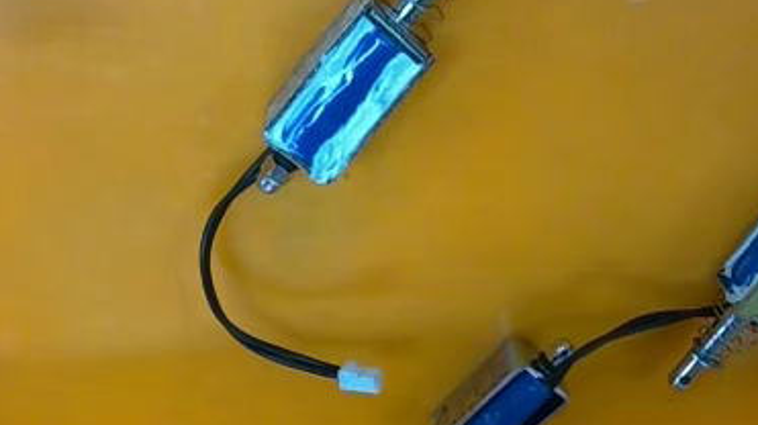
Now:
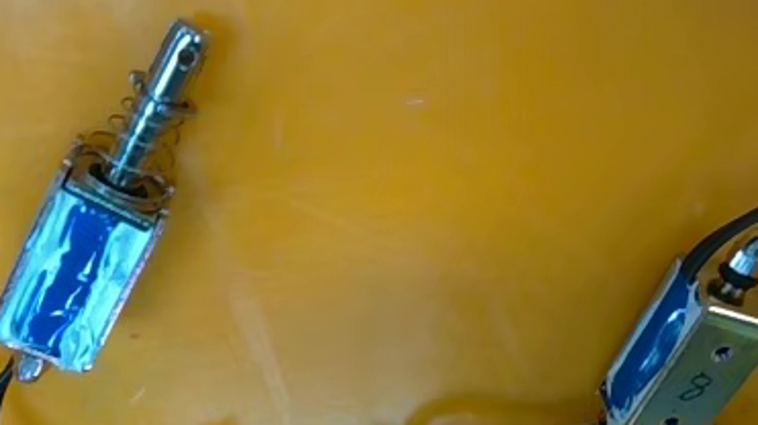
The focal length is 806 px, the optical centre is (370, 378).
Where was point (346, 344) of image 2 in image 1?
[521, 206]
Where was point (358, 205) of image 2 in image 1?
[566, 82]
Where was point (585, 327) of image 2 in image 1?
[716, 219]
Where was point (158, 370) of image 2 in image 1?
[358, 210]
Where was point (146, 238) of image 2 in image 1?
[416, 69]
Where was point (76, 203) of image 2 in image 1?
[370, 30]
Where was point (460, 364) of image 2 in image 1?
[609, 239]
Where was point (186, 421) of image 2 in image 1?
[367, 262]
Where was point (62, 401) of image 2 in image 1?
[266, 228]
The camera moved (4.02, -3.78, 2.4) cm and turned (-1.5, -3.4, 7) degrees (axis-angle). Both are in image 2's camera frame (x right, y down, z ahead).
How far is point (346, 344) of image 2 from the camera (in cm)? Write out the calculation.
Same point in image 1: (521, 206)
Lens distortion: small
Corrected for the turn = (521, 206) rotated by (1.5, 3.4, -7) degrees = (548, 161)
Shift in x = 548 − 346 = 202 px
Pixels from centre = 548 − 370 = 178 px
Depth = (focal length × move right − pixels from centre × move ahead) / shift = (806 × 4.02 − 178 × 2.4) / 202 = (3240.12 − 427.2) / 202 = 2812.92 / 202 = 13.9 cm
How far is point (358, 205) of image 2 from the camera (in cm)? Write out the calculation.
Same point in image 1: (566, 82)
Lens distortion: small
Corrected for the turn = (566, 82) rotated by (1.5, 3.4, -7) degrees = (580, 28)
Shift in x = 580 − 358 = 222 px
Pixels from centre = 580 − 370 = 210 px
Depth = (focal length × move right − pixels from centre × move ahead) / shift = (806 × 4.02 − 210 × 2.4) / 222 = (3240.12 − 504) / 222 = 2736.12 / 222 = 12.3 cm
